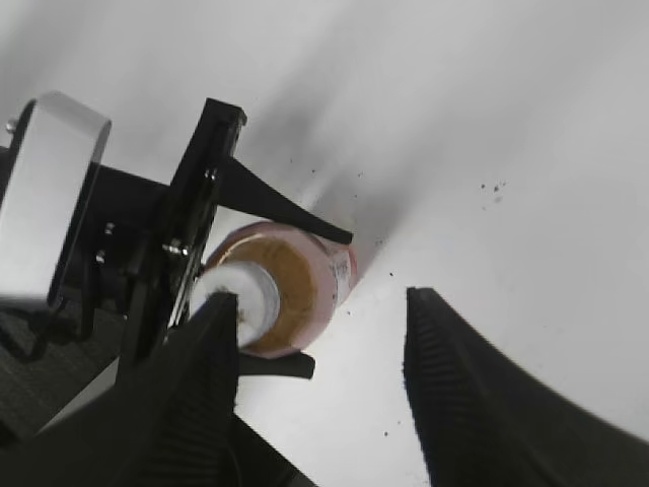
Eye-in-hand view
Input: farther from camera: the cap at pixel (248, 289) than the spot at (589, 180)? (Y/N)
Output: N
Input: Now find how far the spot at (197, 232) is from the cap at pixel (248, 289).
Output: around 7.9 cm
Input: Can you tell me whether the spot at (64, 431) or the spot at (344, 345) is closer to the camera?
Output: the spot at (64, 431)
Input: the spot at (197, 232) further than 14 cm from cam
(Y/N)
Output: Y
